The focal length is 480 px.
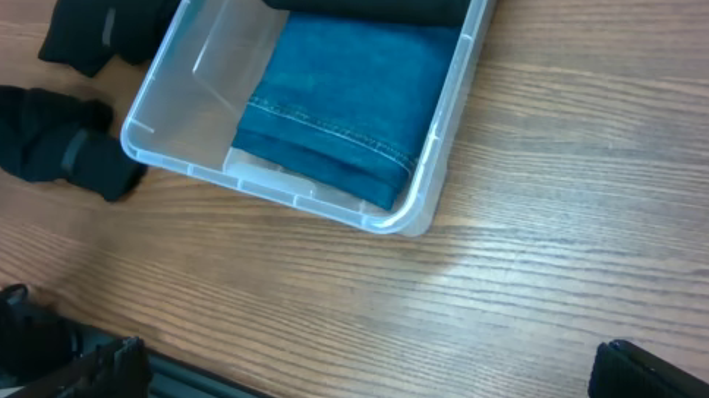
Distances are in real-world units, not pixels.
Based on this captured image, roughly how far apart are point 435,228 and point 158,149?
26.8 centimetres

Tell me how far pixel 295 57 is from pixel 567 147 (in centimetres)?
27.8

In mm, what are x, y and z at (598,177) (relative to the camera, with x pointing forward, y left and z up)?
(410, -215, 19)

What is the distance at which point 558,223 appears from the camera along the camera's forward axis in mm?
411

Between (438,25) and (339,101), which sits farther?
(339,101)

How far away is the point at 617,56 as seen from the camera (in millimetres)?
432

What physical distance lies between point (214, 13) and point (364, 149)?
0.682 ft

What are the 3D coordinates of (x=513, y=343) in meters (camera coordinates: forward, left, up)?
(0.398, -0.135, -0.122)

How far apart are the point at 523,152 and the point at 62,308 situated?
1.777 ft

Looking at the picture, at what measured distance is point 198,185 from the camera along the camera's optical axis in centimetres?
54.7

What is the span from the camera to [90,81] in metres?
0.651

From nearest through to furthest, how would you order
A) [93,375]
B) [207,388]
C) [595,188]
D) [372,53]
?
[93,375]
[595,188]
[372,53]
[207,388]

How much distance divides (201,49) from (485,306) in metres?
0.361

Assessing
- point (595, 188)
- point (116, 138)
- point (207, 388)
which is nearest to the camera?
point (595, 188)

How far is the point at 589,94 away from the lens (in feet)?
1.415

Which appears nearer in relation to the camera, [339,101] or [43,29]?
[339,101]

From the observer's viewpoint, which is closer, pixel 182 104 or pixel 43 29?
pixel 182 104

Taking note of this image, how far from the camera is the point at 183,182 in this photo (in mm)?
555

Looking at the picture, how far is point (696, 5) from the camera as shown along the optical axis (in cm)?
42.1

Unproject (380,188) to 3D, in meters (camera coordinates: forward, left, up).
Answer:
(0.427, -0.024, 0.010)

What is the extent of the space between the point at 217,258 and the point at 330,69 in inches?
9.12

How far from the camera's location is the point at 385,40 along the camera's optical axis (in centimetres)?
44.0

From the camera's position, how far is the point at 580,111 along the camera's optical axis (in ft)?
1.410
